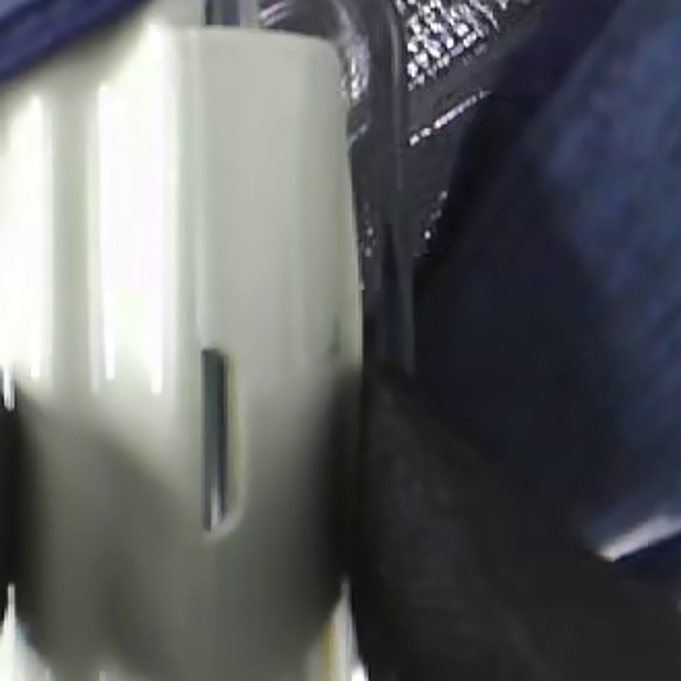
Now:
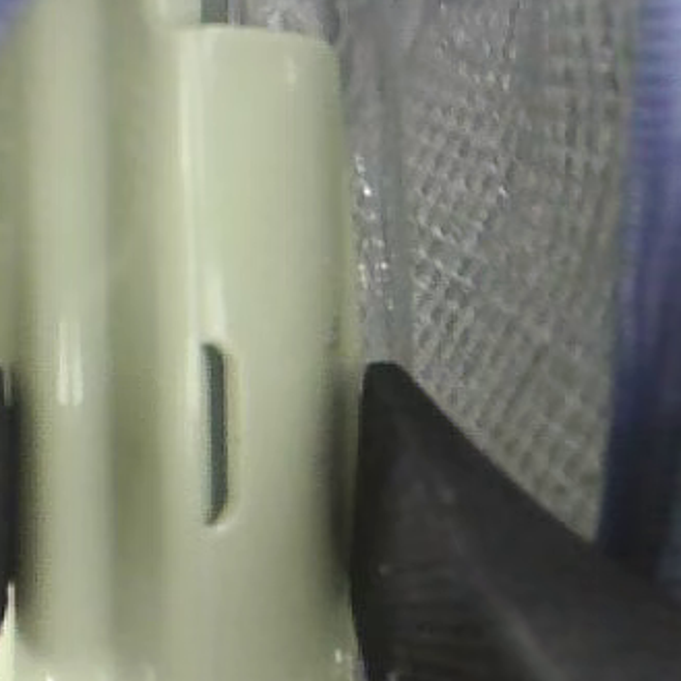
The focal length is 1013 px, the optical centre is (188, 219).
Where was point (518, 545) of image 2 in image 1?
on the gripper
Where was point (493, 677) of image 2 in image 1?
on the gripper
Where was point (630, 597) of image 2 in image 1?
on the gripper
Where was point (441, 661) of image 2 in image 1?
on the gripper
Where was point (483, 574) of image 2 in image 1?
on the gripper
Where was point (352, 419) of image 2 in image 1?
on the gripper
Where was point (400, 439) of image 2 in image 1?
on the gripper
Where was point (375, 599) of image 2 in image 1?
on the gripper
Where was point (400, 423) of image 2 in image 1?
on the gripper
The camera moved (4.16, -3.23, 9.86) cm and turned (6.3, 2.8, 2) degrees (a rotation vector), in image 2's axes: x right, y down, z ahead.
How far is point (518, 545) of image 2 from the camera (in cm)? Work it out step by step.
Match in image 1: it moves with the camera, so can't triangulate
Depth ≈ 8.0 cm
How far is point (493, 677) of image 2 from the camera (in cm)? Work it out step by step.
Match in image 1: it moves with the camera, so can't triangulate
Depth ≈ 6.8 cm
